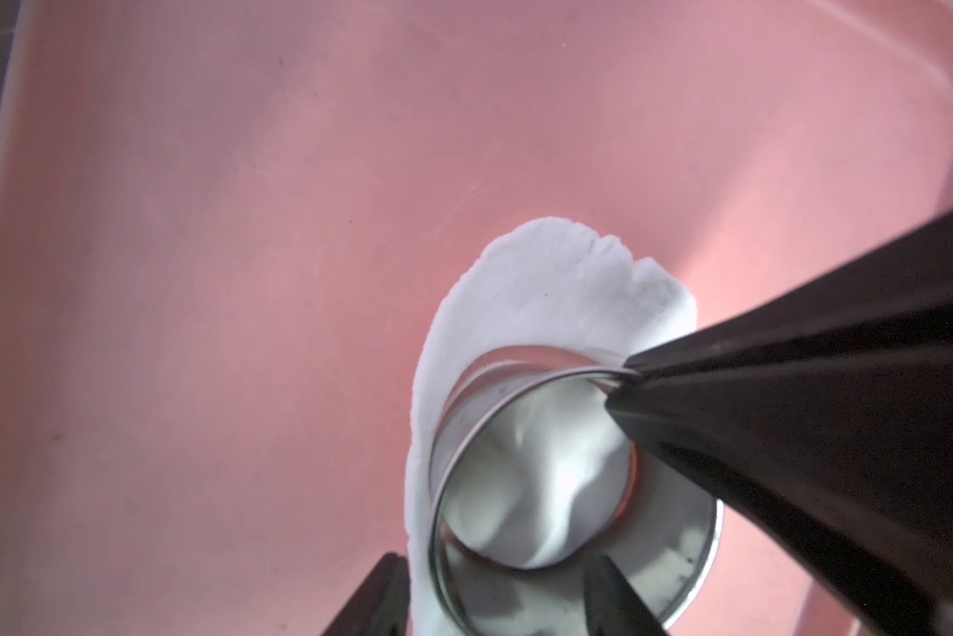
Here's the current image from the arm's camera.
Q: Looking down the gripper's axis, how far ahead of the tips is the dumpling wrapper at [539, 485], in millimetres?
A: 25 millimetres
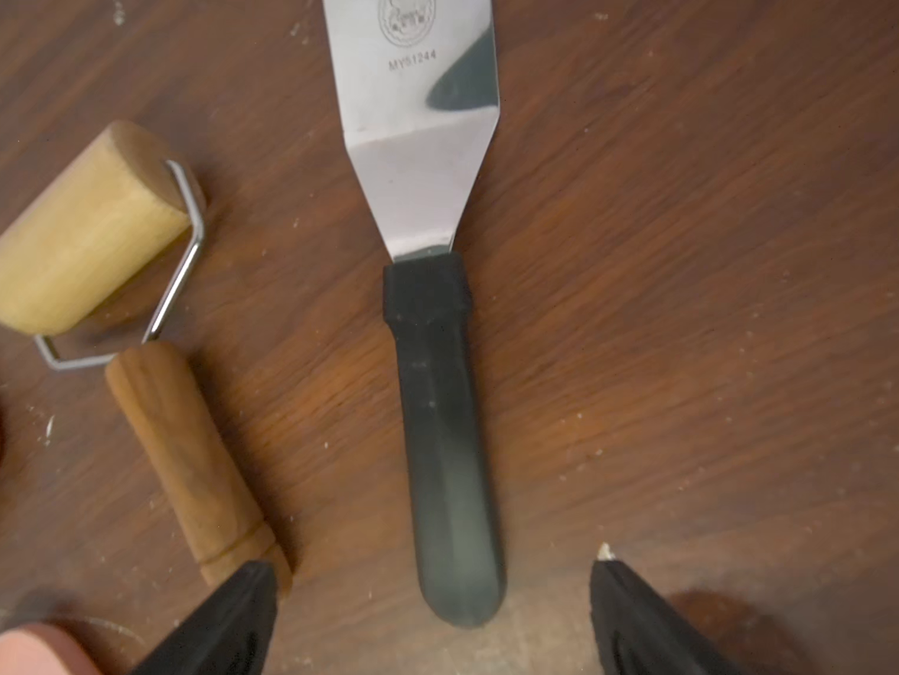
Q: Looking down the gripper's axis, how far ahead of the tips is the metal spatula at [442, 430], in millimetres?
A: 54 millimetres
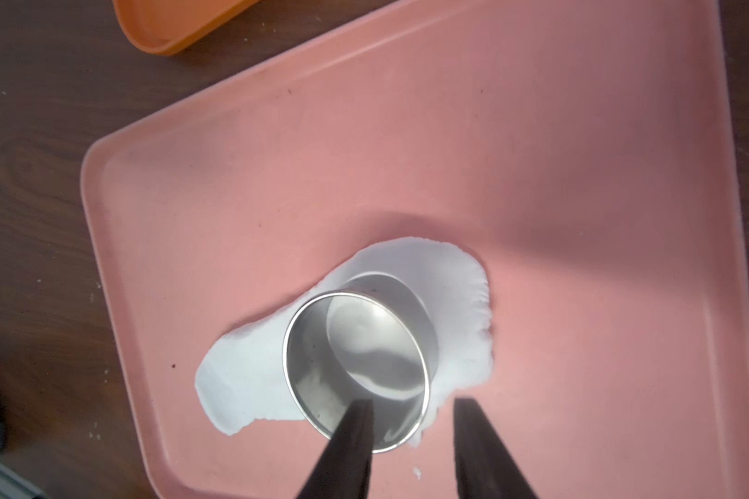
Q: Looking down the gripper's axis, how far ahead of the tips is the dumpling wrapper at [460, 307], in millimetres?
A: 71 millimetres
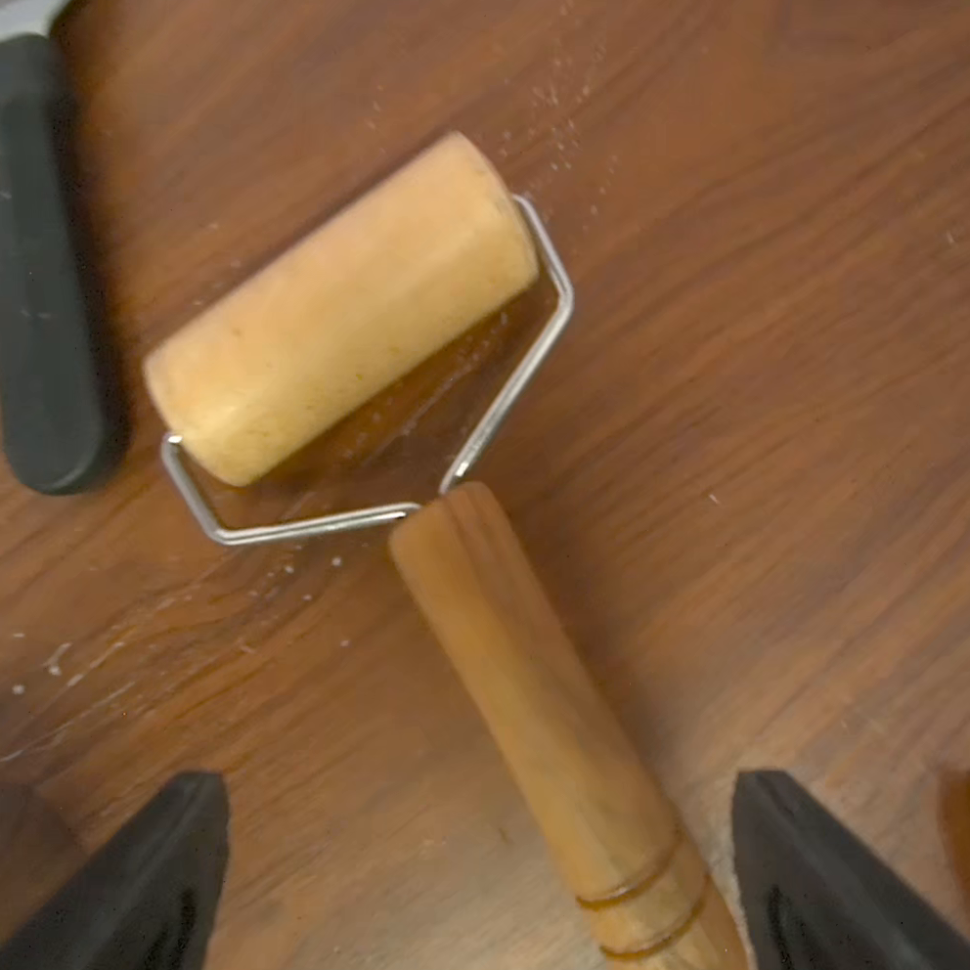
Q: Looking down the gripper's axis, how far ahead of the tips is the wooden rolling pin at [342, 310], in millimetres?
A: 93 millimetres
